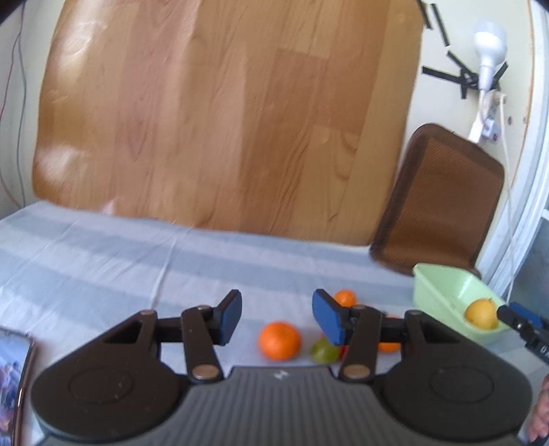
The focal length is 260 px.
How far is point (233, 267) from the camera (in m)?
0.350
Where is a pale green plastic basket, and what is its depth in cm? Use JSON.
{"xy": [460, 288], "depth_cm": 38.8}
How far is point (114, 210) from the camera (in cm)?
40.1
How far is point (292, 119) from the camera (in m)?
0.402
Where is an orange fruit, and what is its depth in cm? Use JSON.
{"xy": [279, 341], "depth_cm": 20.9}
